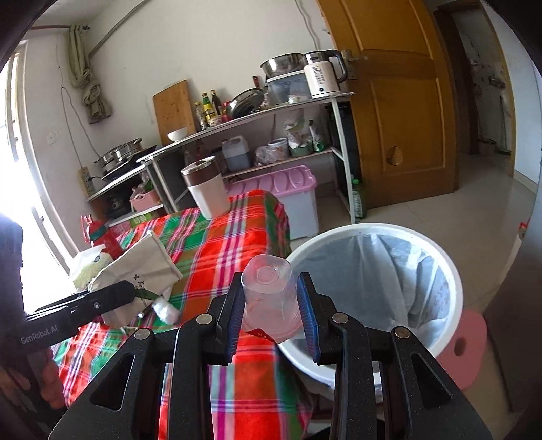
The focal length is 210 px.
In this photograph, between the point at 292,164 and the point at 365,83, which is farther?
the point at 292,164

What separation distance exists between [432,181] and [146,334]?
1.541 meters

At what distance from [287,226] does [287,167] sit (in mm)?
809

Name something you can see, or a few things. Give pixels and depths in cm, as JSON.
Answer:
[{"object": "bin", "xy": [373, 288], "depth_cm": 31.4}]

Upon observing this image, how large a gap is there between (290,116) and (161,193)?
2.779 feet

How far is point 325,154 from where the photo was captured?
130.4cm

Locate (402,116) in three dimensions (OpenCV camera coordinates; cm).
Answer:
(75.3, -63.3, 87.8)

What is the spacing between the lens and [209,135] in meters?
1.229

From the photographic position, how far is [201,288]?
0.955 feet

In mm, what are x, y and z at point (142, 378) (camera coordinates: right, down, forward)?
(-40, 48, 44)

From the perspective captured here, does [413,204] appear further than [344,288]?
Yes

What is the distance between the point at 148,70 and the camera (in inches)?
40.80

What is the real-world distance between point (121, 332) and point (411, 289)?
46.8 centimetres

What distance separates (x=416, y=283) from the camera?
25.2cm

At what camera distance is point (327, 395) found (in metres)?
0.182

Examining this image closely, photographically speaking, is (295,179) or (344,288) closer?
(344,288)

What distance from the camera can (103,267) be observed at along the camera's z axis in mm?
376

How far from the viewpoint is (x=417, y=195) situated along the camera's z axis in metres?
1.112
